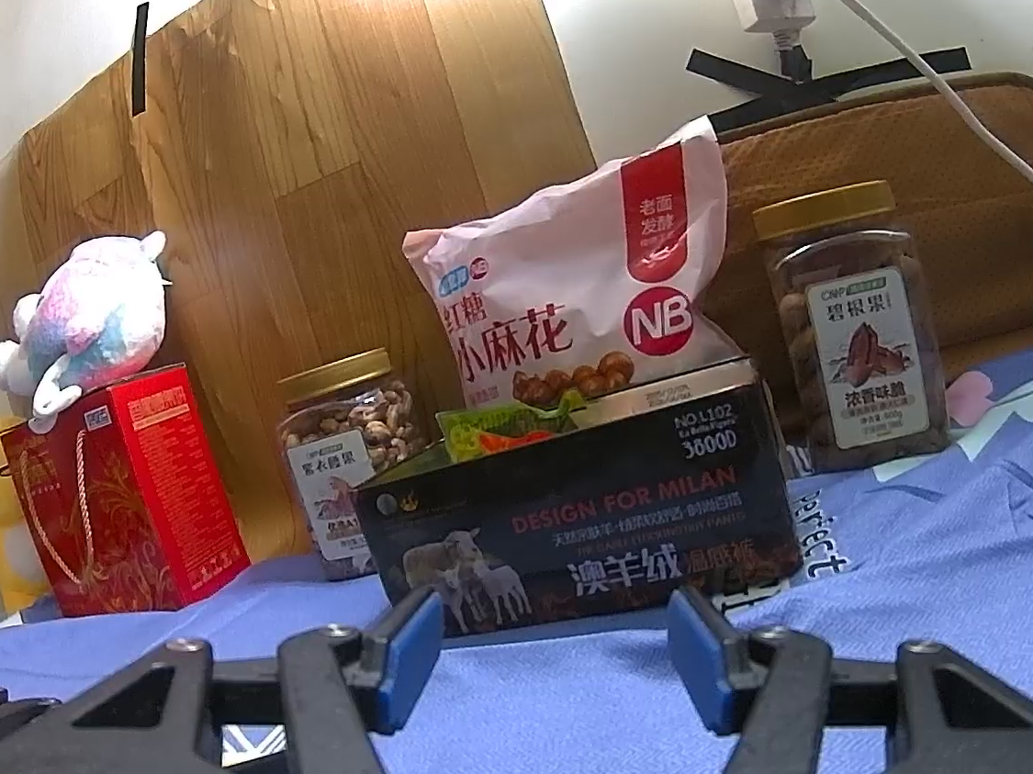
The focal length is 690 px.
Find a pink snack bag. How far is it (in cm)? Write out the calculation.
Pixel: (578, 287)
Edge pixels: (450, 342), (725, 233)
Size in the image = √((725 - 450)² + (342 - 233)²) = 296 px
Real size ≈ 20.0 cm
Distance = focal length · real size / size in the image = 690 · 20.0 / 296 = 46.6 cm
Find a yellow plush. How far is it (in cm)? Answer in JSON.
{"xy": [6, 561], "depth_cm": 54.3}
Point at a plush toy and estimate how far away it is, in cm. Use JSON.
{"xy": [93, 329], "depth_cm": 45.2}
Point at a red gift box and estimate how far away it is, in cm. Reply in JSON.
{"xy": [123, 499], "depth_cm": 48.1}
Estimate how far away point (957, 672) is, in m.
0.075
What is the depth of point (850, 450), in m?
0.376
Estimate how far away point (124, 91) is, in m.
0.527
